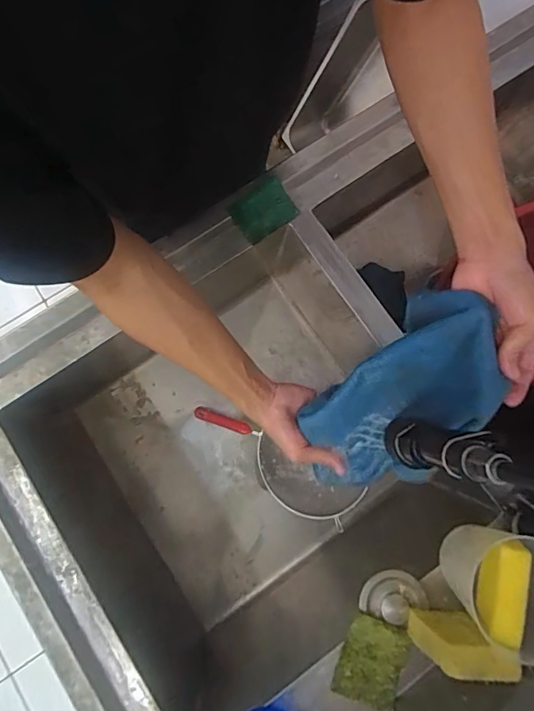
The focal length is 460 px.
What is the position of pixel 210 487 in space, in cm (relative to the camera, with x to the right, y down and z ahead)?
(-11.1, 24.8, 92.4)

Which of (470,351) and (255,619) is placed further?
(255,619)

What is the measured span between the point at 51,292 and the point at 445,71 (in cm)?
136.7

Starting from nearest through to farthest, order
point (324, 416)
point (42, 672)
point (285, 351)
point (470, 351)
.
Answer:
point (470, 351)
point (324, 416)
point (285, 351)
point (42, 672)

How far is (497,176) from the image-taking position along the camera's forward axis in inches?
16.25

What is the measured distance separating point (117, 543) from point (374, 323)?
59.8 centimetres

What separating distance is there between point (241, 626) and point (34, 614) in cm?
41.6

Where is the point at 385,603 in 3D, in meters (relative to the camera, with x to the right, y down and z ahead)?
(0.149, 0.309, 0.635)

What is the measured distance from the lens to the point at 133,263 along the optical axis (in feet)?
1.459

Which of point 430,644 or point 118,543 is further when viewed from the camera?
point 118,543

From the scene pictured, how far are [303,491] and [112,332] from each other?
493 millimetres

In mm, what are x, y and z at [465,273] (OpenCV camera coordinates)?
(194, -84, 454)

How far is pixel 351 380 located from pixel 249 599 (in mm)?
580

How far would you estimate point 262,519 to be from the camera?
3.050 ft

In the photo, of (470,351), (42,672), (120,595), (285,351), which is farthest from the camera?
(42,672)

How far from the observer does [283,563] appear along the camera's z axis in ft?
3.021

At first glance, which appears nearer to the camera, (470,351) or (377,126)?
(470,351)

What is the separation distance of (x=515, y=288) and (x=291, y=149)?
1.097m

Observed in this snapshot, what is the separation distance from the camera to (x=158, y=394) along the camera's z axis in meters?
0.933

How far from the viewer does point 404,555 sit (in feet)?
2.754

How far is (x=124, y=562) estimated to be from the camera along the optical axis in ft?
2.791

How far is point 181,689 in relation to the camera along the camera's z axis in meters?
0.804

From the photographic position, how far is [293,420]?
0.583 metres
